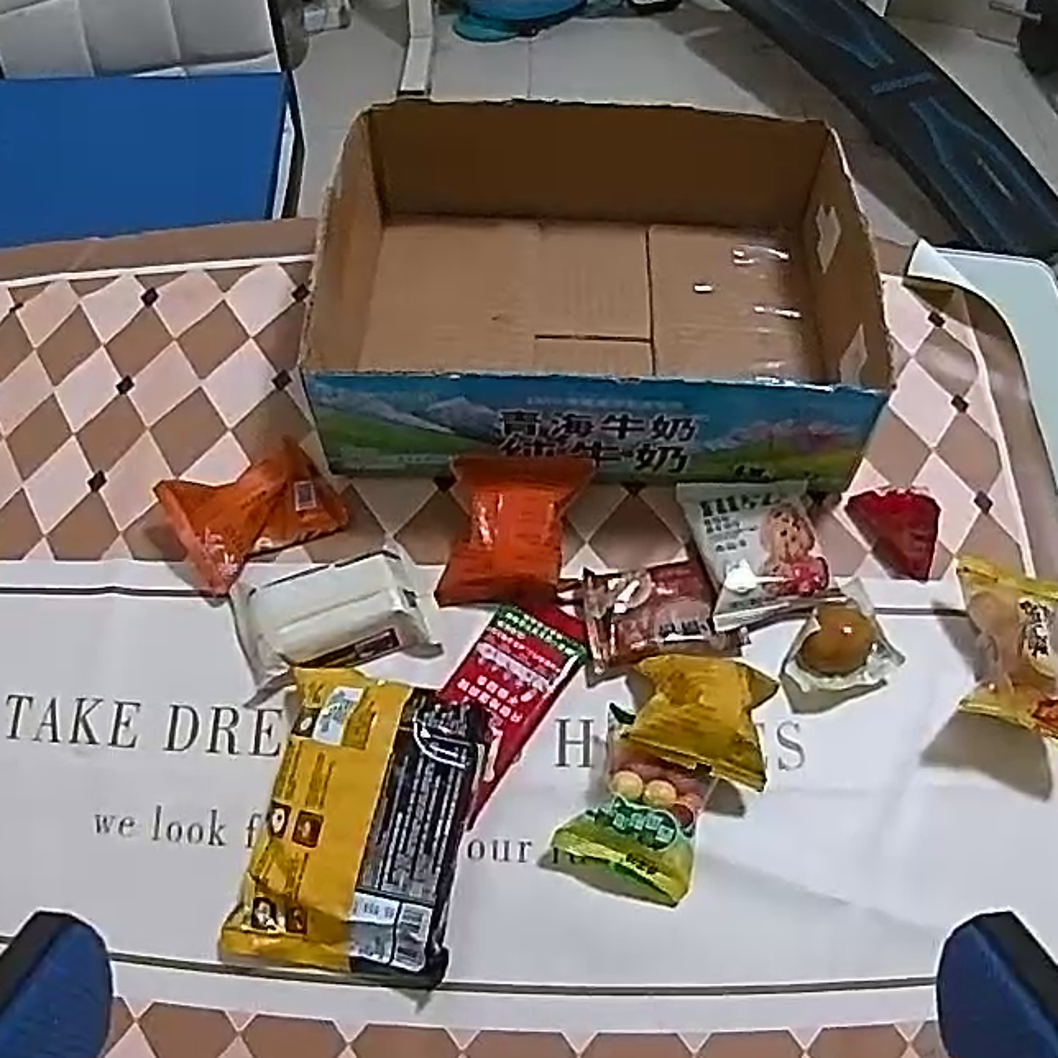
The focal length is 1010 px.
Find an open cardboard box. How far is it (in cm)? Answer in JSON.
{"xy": [597, 427], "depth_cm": 56.8}
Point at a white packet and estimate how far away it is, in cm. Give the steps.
Location: (334, 616)
Edges: (236, 635), (429, 593)
Apparent size = √((429 - 236)² + (635 - 593)²) = 198 px
True size ≈ 11.5 cm
Depth = focal length × true size / apparent size = 1010 × 11.5 / 198 = 58.7 cm
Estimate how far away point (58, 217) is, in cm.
104.2
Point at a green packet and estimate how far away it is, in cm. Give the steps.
Location: (633, 841)
Edges: (611, 882), (668, 760)
Apparent size = √((668 - 611)² + (882 - 760)²) = 135 px
True size ≈ 7.1 cm
Depth = focal length × true size / apparent size = 1010 × 7.1 / 135 = 53.1 cm
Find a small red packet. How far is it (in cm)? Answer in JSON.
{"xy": [901, 529], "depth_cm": 59.4}
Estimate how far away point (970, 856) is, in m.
0.524
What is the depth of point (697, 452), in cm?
58.9
